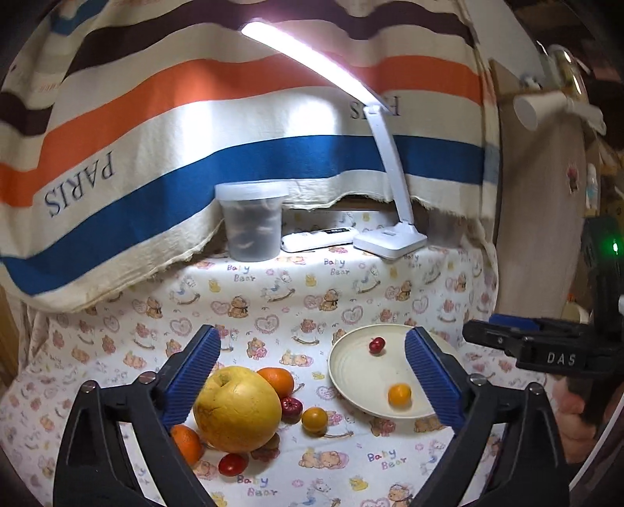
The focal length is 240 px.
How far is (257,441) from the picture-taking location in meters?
0.161

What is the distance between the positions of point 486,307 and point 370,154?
398 millimetres

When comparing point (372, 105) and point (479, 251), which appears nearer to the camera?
point (372, 105)

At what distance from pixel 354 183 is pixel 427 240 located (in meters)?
0.179

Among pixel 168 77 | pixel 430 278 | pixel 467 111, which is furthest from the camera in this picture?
pixel 430 278

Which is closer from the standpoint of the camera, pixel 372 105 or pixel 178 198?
pixel 178 198

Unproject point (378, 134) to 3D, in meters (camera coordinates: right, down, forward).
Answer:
(0.095, -0.178, 0.296)

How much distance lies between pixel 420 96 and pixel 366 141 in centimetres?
13.5

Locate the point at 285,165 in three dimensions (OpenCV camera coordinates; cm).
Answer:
(-3.7, -14.0, 33.3)

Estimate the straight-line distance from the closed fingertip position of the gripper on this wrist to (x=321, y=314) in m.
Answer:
0.225

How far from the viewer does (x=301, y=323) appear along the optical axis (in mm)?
347

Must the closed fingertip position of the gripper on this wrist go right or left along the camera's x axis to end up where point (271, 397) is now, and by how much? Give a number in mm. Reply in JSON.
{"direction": "left", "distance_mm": 36}

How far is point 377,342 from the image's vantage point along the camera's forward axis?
0.335 metres

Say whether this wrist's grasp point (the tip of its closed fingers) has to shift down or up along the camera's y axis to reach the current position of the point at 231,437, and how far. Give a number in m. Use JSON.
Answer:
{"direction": "down", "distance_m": 0.113}

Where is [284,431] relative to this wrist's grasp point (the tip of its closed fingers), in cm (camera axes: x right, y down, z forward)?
(-2.8, 15.3, 8.3)

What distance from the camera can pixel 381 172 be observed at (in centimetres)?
38.1

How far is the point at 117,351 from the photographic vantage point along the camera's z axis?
0.906 feet

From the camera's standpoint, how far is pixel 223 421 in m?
0.154

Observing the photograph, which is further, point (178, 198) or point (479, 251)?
point (479, 251)

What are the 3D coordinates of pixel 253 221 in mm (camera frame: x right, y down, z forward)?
(-74, -50, 302)

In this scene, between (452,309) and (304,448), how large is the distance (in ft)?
1.126

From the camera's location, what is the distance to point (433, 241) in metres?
0.412

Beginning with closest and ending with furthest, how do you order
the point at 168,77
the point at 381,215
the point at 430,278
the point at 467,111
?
the point at 168,77
the point at 467,111
the point at 430,278
the point at 381,215

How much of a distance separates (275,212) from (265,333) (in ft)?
0.573

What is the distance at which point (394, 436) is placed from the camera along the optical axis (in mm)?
198

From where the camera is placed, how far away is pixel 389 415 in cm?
20.1

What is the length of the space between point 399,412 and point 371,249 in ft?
0.764
